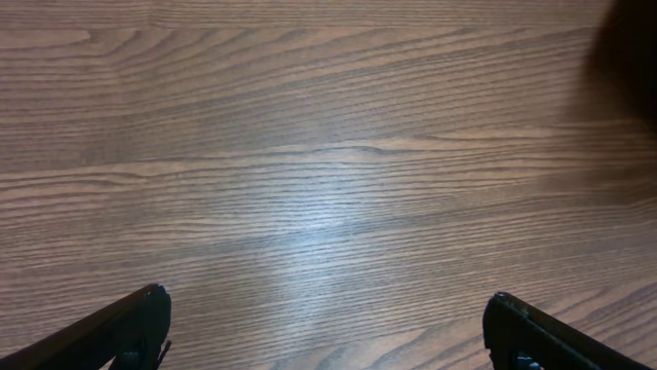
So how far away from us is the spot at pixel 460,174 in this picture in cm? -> 30.8cm
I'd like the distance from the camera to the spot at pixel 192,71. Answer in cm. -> 28.7cm
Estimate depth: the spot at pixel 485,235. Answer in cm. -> 29.7cm
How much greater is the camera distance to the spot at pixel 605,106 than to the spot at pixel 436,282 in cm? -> 8.9cm
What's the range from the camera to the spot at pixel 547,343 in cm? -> 6.9cm
